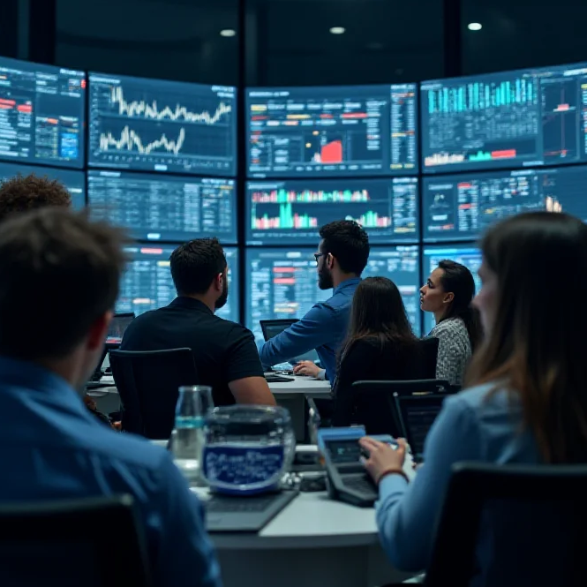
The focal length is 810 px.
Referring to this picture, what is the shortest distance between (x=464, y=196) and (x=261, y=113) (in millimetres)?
1408

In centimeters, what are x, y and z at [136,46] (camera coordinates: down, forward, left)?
(-176, 584, 112)

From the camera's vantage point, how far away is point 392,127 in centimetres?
521

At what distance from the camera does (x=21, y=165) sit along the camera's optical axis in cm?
466

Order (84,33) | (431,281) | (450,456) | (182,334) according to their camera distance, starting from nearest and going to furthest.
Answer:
(450,456) < (182,334) < (431,281) < (84,33)

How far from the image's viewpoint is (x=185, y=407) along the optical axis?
66.2 inches

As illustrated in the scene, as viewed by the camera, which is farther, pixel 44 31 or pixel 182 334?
pixel 44 31

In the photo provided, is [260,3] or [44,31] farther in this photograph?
[260,3]

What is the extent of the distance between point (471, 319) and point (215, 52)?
133 inches

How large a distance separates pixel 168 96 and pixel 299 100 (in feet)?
2.76

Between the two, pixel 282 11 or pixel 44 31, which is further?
pixel 282 11

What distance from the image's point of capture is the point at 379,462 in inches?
58.6

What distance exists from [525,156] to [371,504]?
3899 millimetres

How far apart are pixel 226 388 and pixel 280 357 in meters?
1.13

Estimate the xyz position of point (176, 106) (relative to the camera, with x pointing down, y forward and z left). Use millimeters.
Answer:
(-1192, 5207, 748)

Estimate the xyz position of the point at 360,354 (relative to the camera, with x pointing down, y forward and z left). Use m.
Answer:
(0.24, 3.13, -0.26)

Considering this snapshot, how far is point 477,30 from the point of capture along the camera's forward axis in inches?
230

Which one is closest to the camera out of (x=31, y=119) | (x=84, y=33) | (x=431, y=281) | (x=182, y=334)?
(x=182, y=334)

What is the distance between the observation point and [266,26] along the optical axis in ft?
19.7

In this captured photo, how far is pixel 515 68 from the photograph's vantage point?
5464 millimetres

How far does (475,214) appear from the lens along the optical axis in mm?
5059

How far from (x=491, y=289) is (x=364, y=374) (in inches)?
74.6

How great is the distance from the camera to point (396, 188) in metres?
5.20
